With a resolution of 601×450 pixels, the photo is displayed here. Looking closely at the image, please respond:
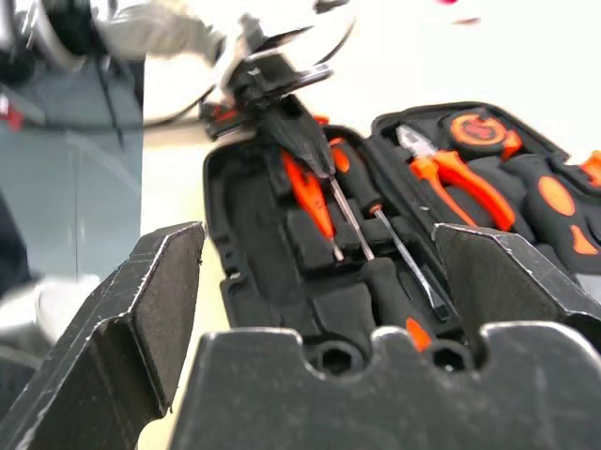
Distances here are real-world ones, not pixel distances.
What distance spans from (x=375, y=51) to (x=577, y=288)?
1.716ft

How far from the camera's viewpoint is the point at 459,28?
1.905 feet

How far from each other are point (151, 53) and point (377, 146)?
0.22m

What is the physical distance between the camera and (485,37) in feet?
1.83

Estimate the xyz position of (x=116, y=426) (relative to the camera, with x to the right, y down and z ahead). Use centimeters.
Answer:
(-2.9, 3.4, 6.0)

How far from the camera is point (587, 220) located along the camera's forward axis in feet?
0.85

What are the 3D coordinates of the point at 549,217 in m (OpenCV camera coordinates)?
(0.178, -0.003, 0.258)

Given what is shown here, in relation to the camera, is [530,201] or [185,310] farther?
[530,201]

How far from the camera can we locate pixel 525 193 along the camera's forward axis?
279 mm

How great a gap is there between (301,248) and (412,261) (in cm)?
7.3

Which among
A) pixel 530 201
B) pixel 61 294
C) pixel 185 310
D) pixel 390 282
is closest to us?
pixel 185 310

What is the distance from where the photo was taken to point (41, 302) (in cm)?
32.8

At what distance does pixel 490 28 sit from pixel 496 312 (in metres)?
0.66

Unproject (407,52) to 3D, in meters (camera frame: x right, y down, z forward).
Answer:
(0.155, -0.235, 0.516)

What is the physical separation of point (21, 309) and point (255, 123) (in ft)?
0.86

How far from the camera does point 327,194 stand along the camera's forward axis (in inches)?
11.21

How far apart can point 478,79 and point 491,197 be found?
0.26m

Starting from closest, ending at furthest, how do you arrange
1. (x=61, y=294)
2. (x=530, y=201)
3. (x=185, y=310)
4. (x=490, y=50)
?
(x=185, y=310) < (x=530, y=201) < (x=61, y=294) < (x=490, y=50)

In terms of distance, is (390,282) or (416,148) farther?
(416,148)

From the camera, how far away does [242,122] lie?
0.36 m

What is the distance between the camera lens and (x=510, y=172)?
29.7 cm

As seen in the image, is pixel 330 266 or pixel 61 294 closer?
pixel 330 266

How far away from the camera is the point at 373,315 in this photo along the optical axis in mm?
217
